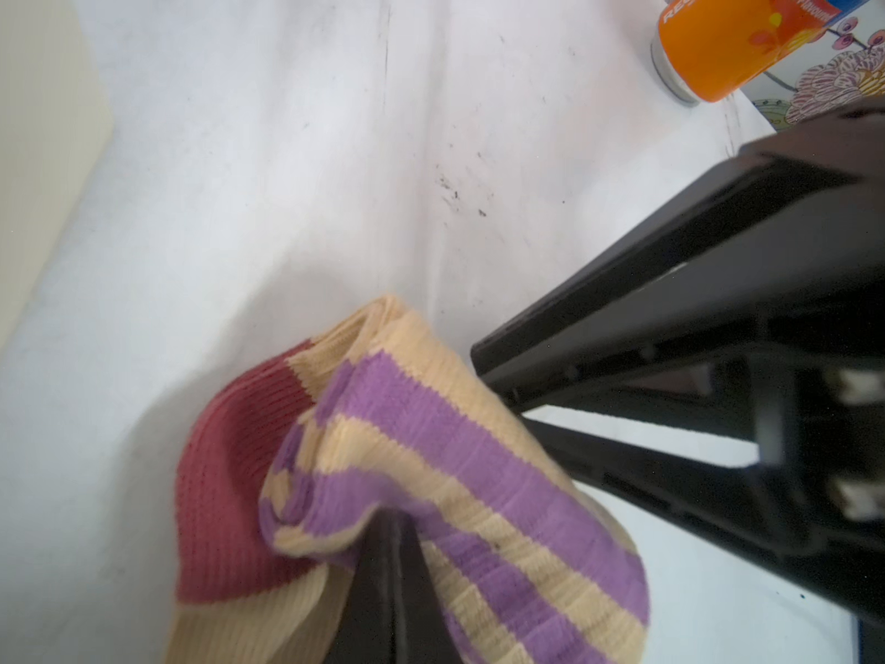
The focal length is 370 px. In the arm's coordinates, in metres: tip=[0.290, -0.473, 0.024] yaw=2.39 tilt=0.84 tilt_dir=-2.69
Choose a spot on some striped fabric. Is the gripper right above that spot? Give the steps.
Striped fabric: at (440, 437)
Going straight down, the gripper lands at: (371, 528)
Offset right in the picture ≈ 0.001 m
Offset up in the picture ≈ 0.022 m
Picture right, in the arm's axes = (cos(yaw), sin(yaw)) = (cos(2.39), sin(2.39)) = (-0.731, 0.683)
Picture up, in the arm's axes = (-sin(yaw), cos(yaw)) = (-0.683, -0.731)
Move = offset right × picture right + offset up × picture up = 0.001 × (-0.731, 0.683) + 0.022 × (-0.683, -0.731) = (-0.016, -0.015) m
Target = tip + move = (0.290, -0.473) + (-0.016, -0.015) = (0.274, -0.488) m
Distance to move = √((-0.016)² + (-0.015)²) = 0.022 m
Lined up (within 0.02 m)? 0.022 ≥ 0.02, so no
